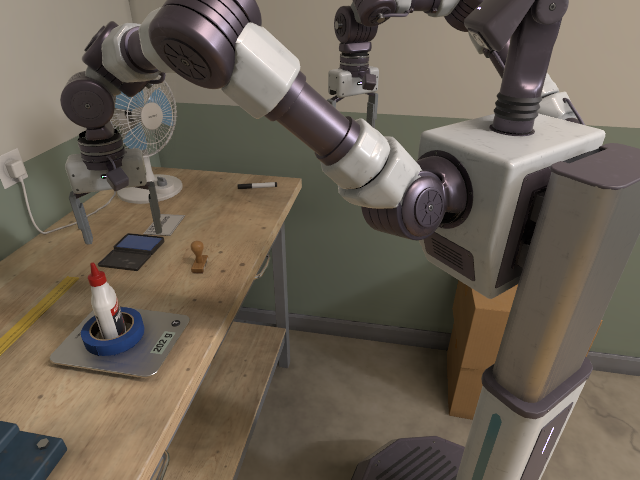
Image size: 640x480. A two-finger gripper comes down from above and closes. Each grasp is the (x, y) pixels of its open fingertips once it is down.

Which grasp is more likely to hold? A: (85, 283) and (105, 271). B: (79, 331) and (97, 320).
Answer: A

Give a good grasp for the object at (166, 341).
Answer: [[84, 288], [109, 267]]

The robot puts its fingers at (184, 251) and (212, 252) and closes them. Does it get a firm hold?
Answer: Yes

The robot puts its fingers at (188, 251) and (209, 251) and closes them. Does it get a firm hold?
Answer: Yes

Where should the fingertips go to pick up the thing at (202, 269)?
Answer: [[188, 251], [209, 251]]

